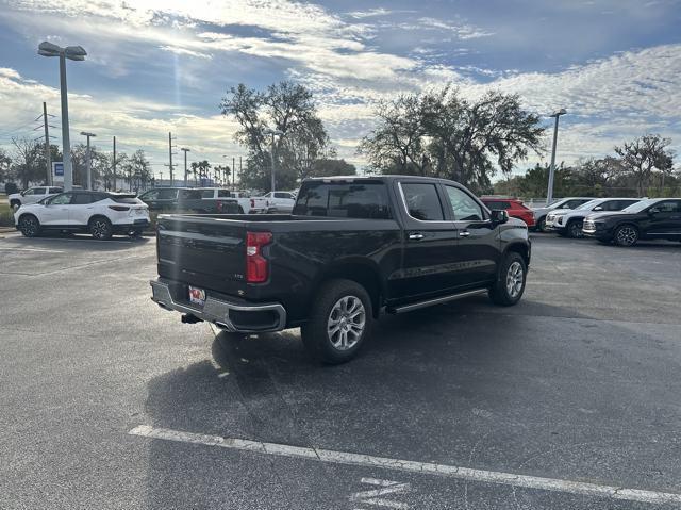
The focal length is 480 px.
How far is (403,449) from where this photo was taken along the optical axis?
3.18 m

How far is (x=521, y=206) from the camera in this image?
19.6 metres

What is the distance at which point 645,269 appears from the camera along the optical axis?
1123 centimetres

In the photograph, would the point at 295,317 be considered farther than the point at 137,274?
No

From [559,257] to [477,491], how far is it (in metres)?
11.7

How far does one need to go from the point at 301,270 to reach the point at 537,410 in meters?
2.24

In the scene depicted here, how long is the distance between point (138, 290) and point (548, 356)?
6318 millimetres

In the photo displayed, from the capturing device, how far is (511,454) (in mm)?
3145

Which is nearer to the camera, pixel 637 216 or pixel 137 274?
pixel 137 274

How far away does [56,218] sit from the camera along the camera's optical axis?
50.5 ft

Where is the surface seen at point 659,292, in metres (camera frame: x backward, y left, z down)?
(-8.58, -5.70, 0.67)

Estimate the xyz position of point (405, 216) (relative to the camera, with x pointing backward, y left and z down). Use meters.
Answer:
(-5.28, -0.72, -0.42)

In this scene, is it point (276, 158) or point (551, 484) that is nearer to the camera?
point (551, 484)

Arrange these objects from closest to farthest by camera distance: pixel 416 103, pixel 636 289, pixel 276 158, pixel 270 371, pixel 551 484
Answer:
pixel 551 484, pixel 270 371, pixel 636 289, pixel 416 103, pixel 276 158

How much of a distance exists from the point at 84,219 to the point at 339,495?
15085 millimetres

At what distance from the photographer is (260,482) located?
2.80 meters

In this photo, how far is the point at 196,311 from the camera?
14.8 ft

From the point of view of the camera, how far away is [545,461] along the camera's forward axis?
3.07 metres

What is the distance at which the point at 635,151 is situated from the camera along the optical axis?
49.9m

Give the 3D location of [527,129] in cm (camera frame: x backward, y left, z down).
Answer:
(-3538, -1377, -926)

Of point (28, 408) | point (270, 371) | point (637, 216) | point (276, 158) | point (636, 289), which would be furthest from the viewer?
point (276, 158)

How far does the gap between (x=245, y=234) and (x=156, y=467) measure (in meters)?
1.88

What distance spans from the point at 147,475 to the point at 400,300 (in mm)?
3214
